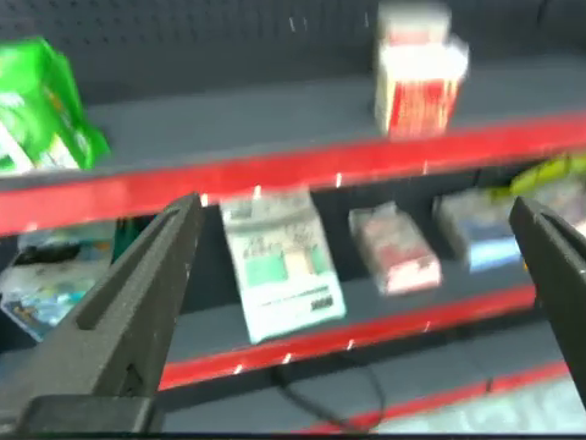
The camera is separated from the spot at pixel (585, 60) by 55 centimeters.
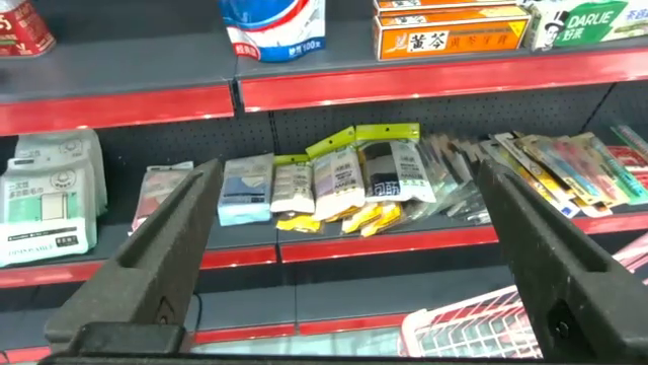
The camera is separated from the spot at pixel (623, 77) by 44 centimeters.
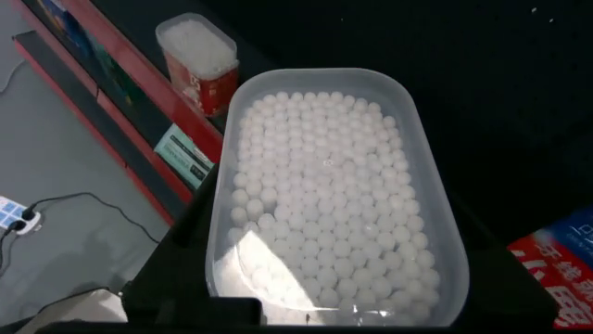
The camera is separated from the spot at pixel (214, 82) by 33 centimeters.
